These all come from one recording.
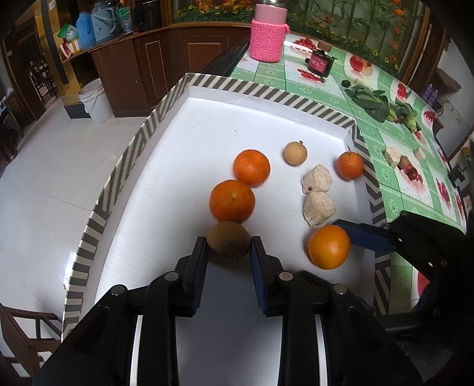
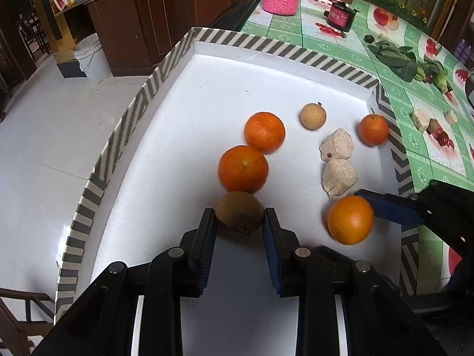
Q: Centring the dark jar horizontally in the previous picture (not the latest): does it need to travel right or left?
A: left
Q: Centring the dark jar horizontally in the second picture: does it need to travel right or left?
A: left
